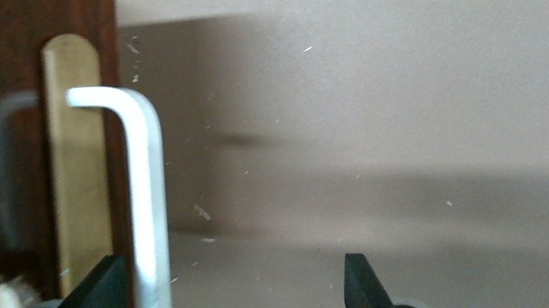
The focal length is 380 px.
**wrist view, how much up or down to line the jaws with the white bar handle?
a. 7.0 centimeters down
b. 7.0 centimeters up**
b

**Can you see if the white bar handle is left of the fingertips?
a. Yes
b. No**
a

